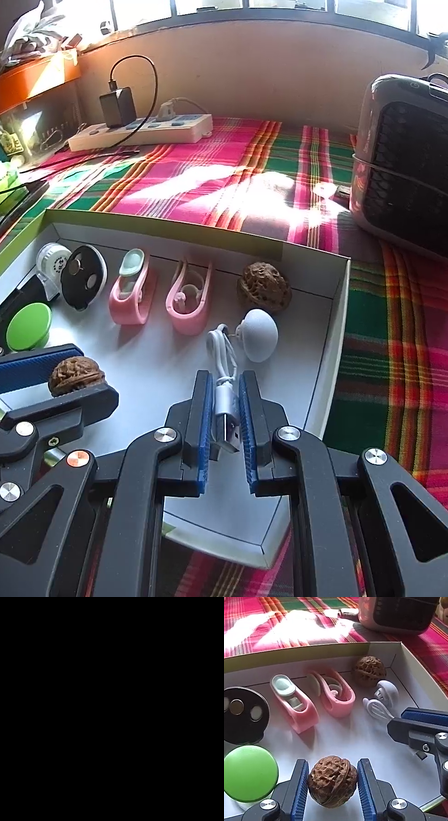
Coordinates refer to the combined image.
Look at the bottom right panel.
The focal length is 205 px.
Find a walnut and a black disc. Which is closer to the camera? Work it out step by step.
Walnut: pixel (332, 781), depth ~ 10.6 cm
Black disc: pixel (239, 714), depth ~ 13.3 cm
Depths: 10.6 < 13.3
Closer to the camera: walnut
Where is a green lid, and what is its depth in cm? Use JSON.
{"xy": [249, 772], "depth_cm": 9.8}
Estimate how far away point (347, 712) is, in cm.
16.6
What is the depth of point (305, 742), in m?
0.151
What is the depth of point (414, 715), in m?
0.148
